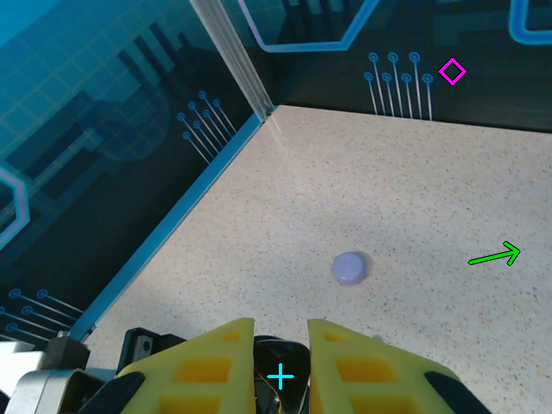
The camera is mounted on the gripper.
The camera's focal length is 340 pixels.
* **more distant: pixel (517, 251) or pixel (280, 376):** Pixel (517, 251).
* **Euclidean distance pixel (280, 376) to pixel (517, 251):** 45.3 centimetres.
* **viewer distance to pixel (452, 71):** 52.4 centimetres.
